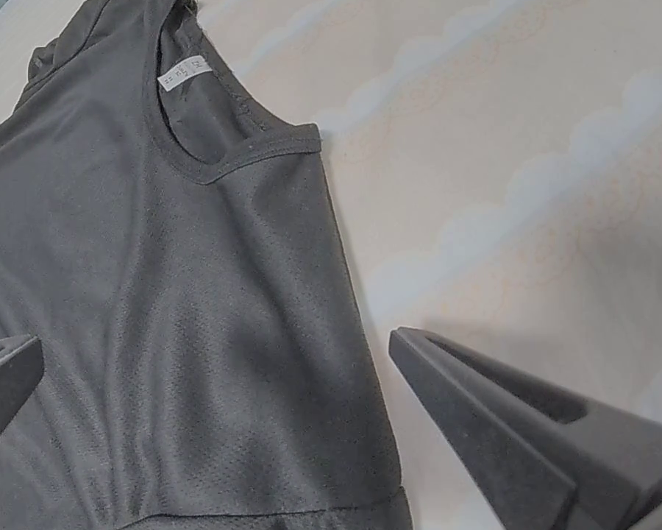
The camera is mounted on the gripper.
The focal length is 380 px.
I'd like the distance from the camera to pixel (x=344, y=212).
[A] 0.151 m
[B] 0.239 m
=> [A] 0.151 m
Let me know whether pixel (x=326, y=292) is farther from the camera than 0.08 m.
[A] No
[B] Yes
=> [B] Yes
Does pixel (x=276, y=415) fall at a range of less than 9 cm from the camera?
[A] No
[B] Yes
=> [A] No
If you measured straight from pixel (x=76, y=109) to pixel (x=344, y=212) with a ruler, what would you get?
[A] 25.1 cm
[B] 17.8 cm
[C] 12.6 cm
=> [A] 25.1 cm
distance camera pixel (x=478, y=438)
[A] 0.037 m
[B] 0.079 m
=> [B] 0.079 m
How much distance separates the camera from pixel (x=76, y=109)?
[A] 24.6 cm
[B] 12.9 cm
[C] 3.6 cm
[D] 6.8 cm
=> [A] 24.6 cm
